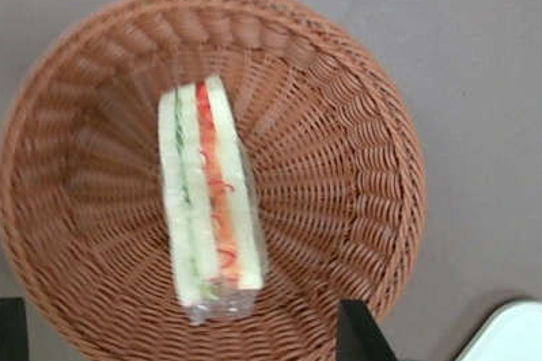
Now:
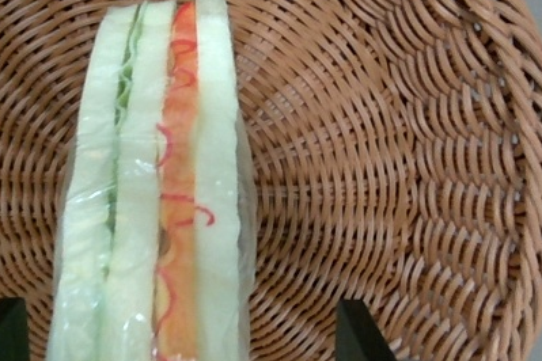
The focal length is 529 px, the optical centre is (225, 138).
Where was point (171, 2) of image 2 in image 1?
[193, 84]
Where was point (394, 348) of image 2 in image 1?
[358, 250]
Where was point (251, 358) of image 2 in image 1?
[280, 275]
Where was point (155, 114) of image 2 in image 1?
[197, 145]
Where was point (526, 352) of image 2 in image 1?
[418, 232]
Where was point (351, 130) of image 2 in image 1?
[305, 131]
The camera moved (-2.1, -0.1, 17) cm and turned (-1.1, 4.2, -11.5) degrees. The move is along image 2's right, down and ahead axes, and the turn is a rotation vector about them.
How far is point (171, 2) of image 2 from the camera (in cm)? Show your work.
Same point in image 1: (193, 84)
Lens distortion: small
Corrected for the turn = (193, 84) rotated by (1.1, -4.2, 11.5) degrees = (167, 64)
Shift in y = 64 − 2 = 62 px
Pixels from centre = 64 − 138 = -74 px
Depth = (focal length × move down − pixels from centre × move ahead) ÷ shift = (529 × (-0.1) − (-74) × 17) ÷ 62 = (-52.9 − (-1258)) ÷ 62 = 1205.1 ÷ 62 = 19.4 cm
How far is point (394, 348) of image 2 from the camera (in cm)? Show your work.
Same point in image 1: (358, 250)
Lens distortion: small
Corrected for the turn = (358, 250) rotated by (1.1, -4.2, 11.5) degrees = (294, 258)
Shift in x = 294 − 394 = -100 px
Pixels from centre = 294 − 225 = 69 px
Depth = (focal length × move right − pixels from centre × move ahead) ÷ shift = (529 × (-2.1) − 69 × 17) ÷ (-100) = (-1110.9 − 1173) ÷ (-100) = -2283.9 ÷ (-100) = 22.8 cm
